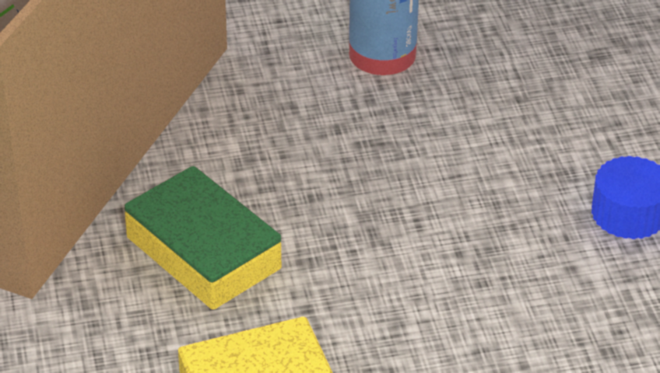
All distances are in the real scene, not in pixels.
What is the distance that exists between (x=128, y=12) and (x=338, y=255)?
22.3 cm

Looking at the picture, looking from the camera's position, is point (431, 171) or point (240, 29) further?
point (240, 29)

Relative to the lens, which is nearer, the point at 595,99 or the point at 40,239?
the point at 40,239

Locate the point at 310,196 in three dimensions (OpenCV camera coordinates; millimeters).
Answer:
(-14, 8, 1462)

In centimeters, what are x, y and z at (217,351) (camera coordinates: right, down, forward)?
(-7.2, 10.7, 131.0)

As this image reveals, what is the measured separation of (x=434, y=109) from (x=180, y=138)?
0.193m

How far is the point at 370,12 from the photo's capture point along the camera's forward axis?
5.005ft

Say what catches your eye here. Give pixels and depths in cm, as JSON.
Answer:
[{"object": "sponge", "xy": [203, 236], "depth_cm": 138.5}]

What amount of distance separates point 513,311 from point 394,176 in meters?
0.157

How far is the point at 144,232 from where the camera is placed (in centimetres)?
140.2

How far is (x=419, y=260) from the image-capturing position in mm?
1415

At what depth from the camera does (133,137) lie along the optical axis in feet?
4.811

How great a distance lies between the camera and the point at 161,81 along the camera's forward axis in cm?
148.4

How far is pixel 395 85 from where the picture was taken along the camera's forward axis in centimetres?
155.5

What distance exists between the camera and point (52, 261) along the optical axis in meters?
1.398

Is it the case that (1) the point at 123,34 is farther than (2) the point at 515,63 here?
No

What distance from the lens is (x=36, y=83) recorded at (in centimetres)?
129.6

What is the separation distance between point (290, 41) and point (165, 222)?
0.841ft
